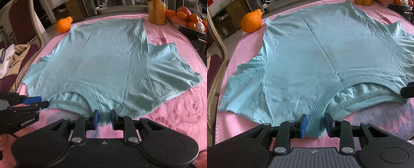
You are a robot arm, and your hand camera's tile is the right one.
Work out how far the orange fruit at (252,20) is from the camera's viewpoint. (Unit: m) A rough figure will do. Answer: 0.37m
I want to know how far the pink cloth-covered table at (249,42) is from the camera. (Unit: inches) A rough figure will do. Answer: 15in
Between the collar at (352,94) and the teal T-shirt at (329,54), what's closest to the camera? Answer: the collar
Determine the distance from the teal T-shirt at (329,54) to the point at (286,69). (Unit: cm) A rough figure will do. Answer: 9cm
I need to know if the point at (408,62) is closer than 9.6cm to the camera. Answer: no
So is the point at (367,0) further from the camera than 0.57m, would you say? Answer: no
